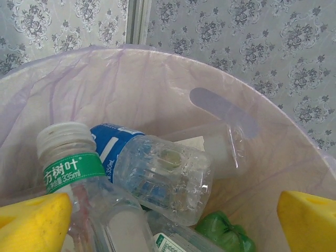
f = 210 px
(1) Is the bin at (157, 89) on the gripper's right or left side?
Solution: left
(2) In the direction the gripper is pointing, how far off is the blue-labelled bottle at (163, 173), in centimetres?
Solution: ~6.0 centimetres
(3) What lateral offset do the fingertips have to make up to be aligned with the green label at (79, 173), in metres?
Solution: 0.063 metres to the left
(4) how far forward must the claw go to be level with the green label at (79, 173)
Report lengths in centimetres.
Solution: ~4.0 centimetres
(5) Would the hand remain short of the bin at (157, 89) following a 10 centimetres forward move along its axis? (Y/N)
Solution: Y
